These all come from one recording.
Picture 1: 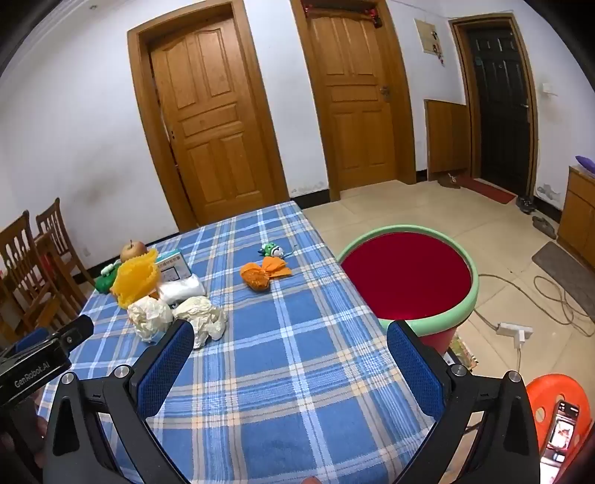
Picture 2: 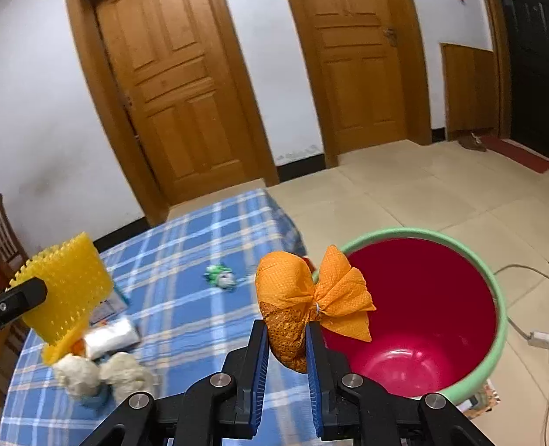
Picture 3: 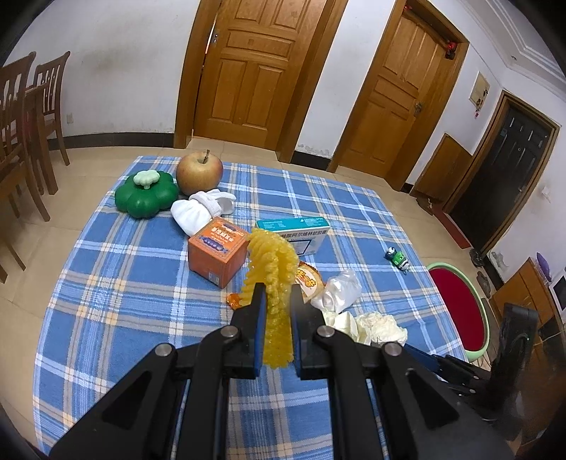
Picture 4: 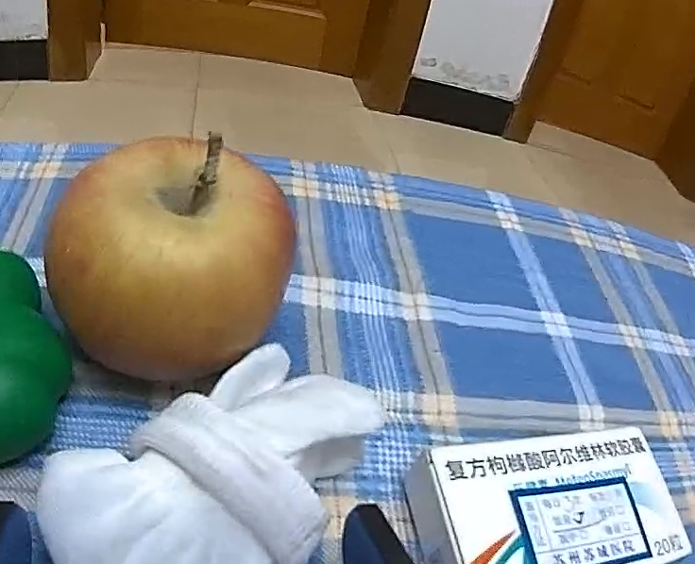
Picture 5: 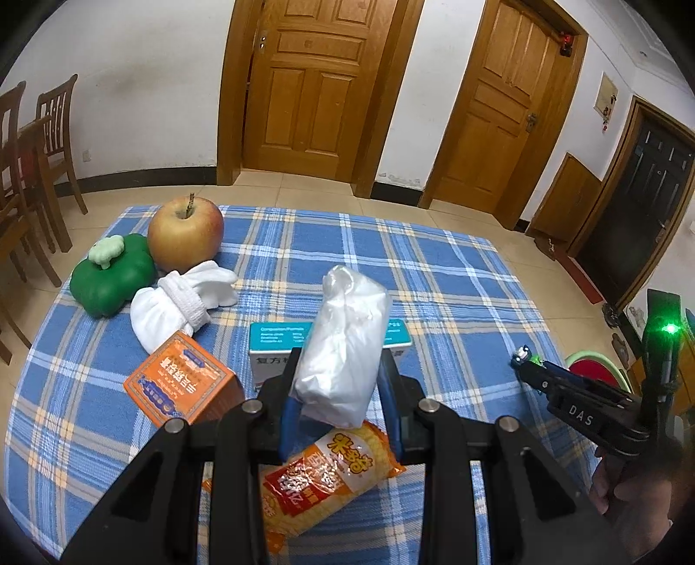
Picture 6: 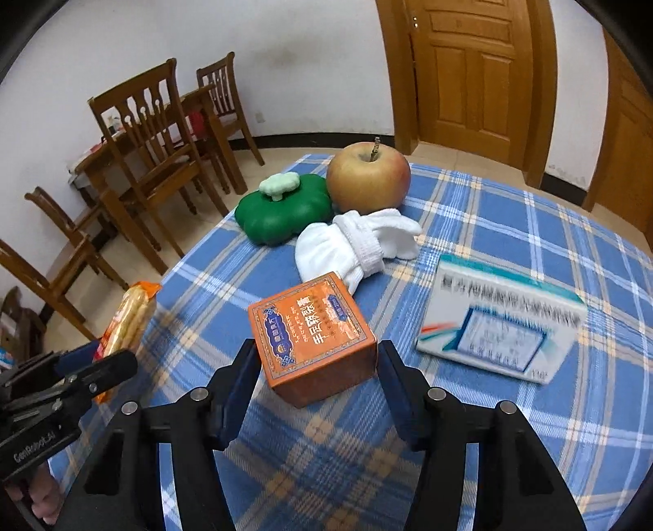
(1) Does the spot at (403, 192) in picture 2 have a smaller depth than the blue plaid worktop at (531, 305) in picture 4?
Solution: no
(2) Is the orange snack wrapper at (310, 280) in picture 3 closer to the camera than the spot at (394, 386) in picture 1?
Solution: no
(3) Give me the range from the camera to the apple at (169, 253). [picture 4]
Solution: 13.1 cm
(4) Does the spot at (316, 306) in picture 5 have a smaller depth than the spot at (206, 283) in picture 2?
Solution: yes
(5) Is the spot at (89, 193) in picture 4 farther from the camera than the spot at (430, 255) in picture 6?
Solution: no
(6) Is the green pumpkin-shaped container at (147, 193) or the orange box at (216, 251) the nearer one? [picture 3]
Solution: the orange box
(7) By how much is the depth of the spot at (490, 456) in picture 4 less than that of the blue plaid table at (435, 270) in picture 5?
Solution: 13.2 cm
